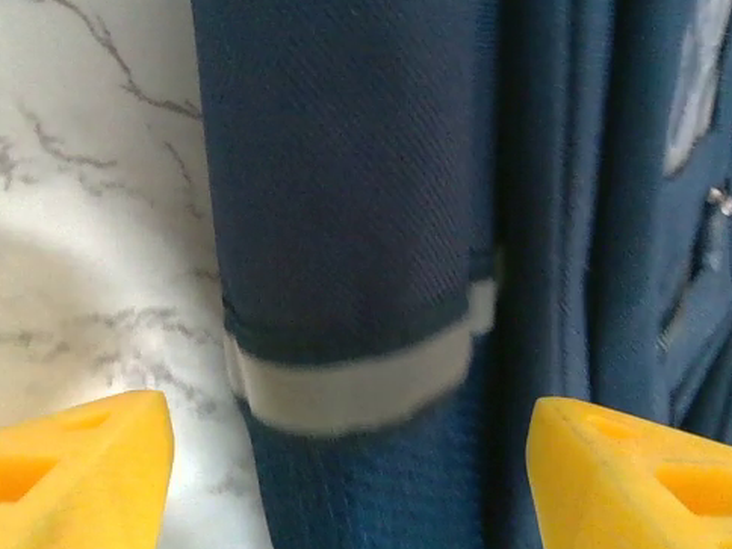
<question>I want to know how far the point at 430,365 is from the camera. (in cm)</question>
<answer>9.1</answer>
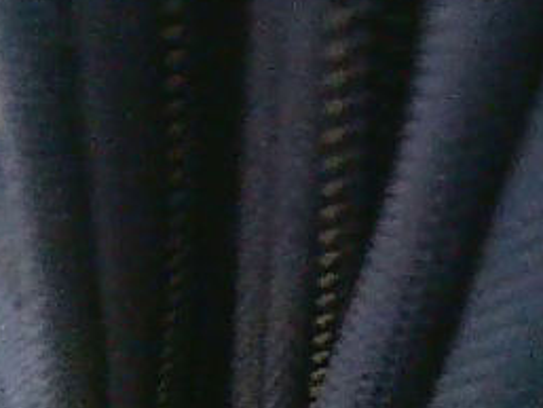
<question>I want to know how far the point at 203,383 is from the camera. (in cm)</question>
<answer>7.8</answer>
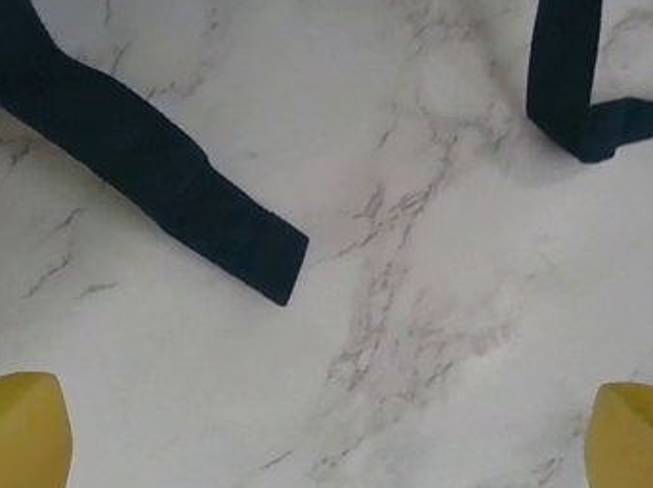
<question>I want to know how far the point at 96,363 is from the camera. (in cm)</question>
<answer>20.0</answer>
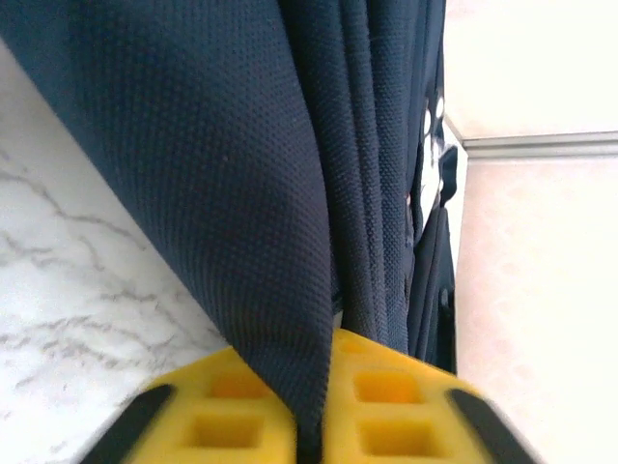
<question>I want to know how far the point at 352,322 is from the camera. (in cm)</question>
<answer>9.2</answer>
